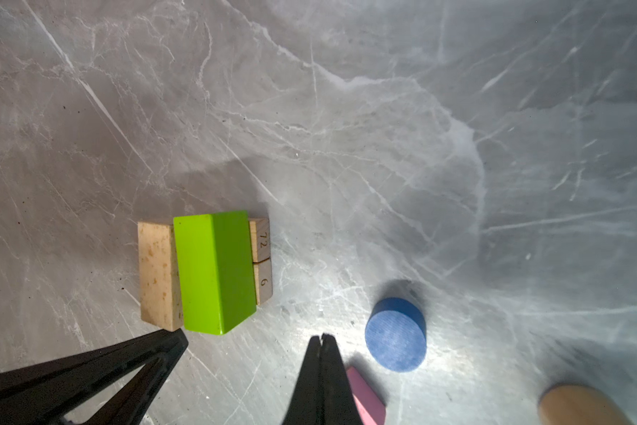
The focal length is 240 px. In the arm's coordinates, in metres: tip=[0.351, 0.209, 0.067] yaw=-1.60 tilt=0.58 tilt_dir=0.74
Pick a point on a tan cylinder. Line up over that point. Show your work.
Tan cylinder: pixel (575, 408)
Going straight down, the gripper lands at: (357, 294)
Error right in the picture ~ 0.094 m
Error up in the picture ~ -0.025 m
Picture right, in the arm's axes = (cos(yaw), sin(yaw)) = (cos(-1.60), sin(-1.60)) = (-0.029, -1.000)
Picture up, in the arm's axes = (-sin(yaw), cos(yaw)) = (1.000, -0.029)
Move = error right * picture right + error up * picture up = 0.094 * (-0.029, -1.000) + (-0.025) * (1.000, -0.029) = (-0.028, -0.093) m
Goal = tip + move = (0.351, 0.209) + (-0.028, -0.093) = (0.323, 0.116) m
Distance to move = sqrt((-0.028)**2 + (-0.093)**2) = 0.097 m
Lined up before the move (within 0.02 m)? 0.097 >= 0.02, so no
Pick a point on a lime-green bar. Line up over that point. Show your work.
Lime-green bar: pixel (213, 237)
Going straight down, the gripper lands at: (357, 294)
Error right in the picture ~ -0.064 m
Error up in the picture ~ 0.034 m
Picture right, in the arm's axes = (cos(yaw), sin(yaw)) = (cos(-1.60), sin(-1.60)) = (-0.029, -1.000)
Picture up, in the arm's axes = (-sin(yaw), cos(yaw)) = (1.000, -0.029)
Move = error right * picture right + error up * picture up = -0.064 * (-0.029, -1.000) + 0.034 * (1.000, -0.029) = (0.036, 0.063) m
Goal = tip + move = (0.351, 0.209) + (0.036, 0.063) = (0.387, 0.272) m
Distance to move = sqrt(0.036**2 + 0.063**2) = 0.073 m
Lined up before the move (within 0.02 m)? 0.073 >= 0.02, so no
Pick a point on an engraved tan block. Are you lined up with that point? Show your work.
Engraved tan block: pixel (160, 291)
Going straight down, the gripper lands at: (357, 294)
Error right in the picture ~ -0.107 m
Error up in the picture ~ 0.001 m
Picture right, in the arm's axes = (cos(yaw), sin(yaw)) = (cos(-1.60), sin(-1.60)) = (-0.029, -1.000)
Picture up, in the arm's axes = (-sin(yaw), cos(yaw)) = (1.000, -0.029)
Move = error right * picture right + error up * picture up = -0.107 * (-0.029, -1.000) + 0.001 * (1.000, -0.029) = (0.004, 0.107) m
Goal = tip + move = (0.351, 0.209) + (0.004, 0.107) = (0.355, 0.316) m
Distance to move = sqrt(0.004**2 + 0.107**2) = 0.107 m
Lined up (within 0.02 m)? 0.107 >= 0.02, so no
